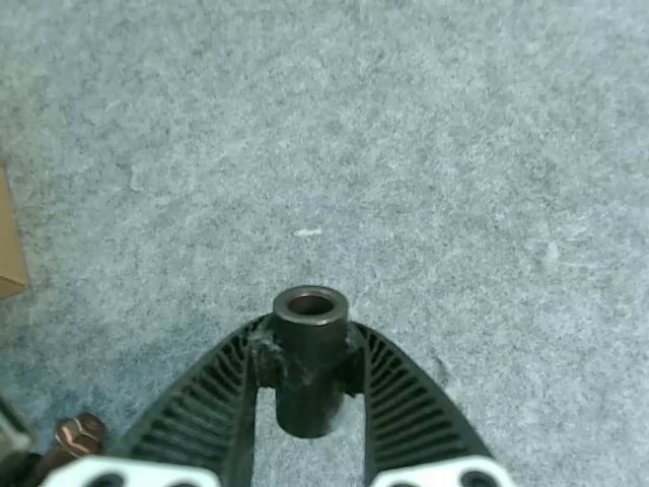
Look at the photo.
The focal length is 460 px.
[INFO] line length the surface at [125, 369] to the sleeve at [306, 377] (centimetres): 12.7
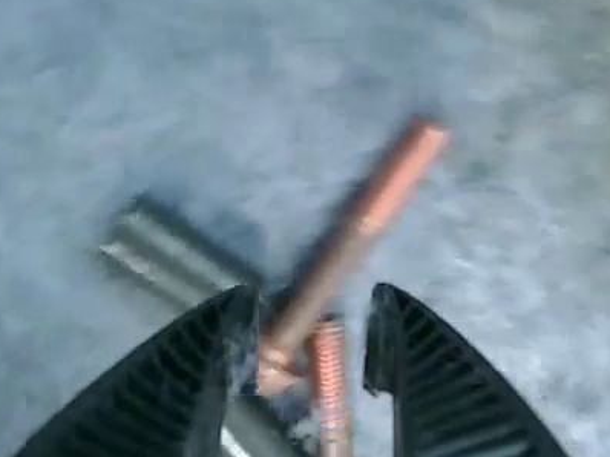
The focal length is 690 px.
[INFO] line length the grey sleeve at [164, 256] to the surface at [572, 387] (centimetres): 11.0
